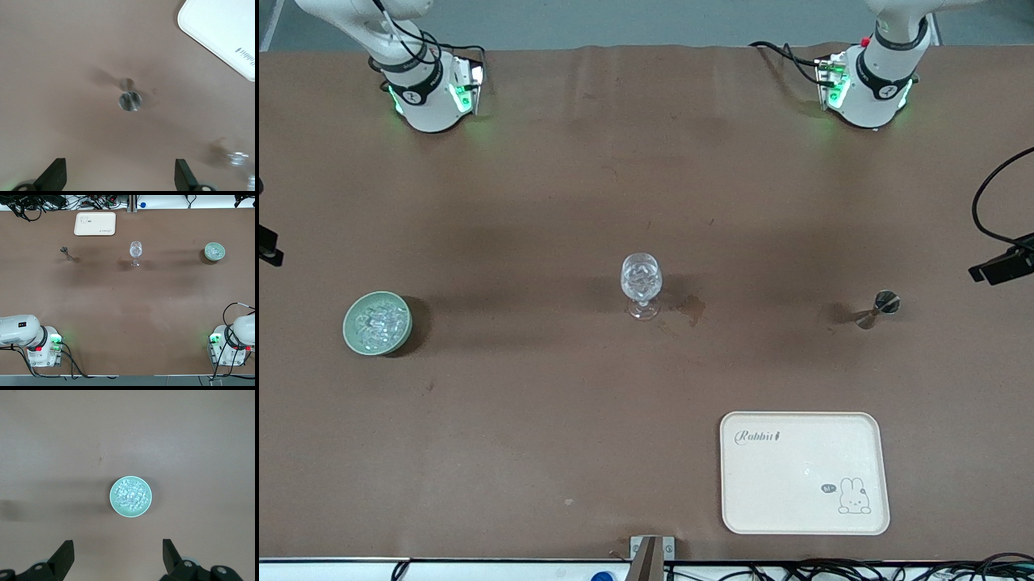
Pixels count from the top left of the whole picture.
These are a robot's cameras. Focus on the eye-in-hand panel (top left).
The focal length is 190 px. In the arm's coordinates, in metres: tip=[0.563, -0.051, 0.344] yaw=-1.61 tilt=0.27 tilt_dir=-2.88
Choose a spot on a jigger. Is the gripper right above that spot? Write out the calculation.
Jigger: at (129, 100)
Where the gripper would land: (117, 79)
Error right in the picture ≈ 0.024 m
Error up in the picture ≈ -0.021 m
Picture right, in the arm's axes = (cos(yaw), sin(yaw)) = (cos(-1.61), sin(-1.61)) = (-0.039, -0.999)
Picture up, in the arm's axes = (-sin(yaw), cos(yaw)) = (0.999, -0.039)
Move = error right × picture right + error up × picture up = 0.024 × (-0.039, -0.999) + (-0.021) × (0.999, -0.039) = (-0.022, -0.023) m
New position = tip + move = (0.563, -0.051) + (-0.022, -0.023) = (0.541, -0.074) m
Distance to move = √((-0.022)² + (-0.023)²) = 0.032 m
Lined up (within 0.02 m)? 0.032 ≥ 0.02, so no
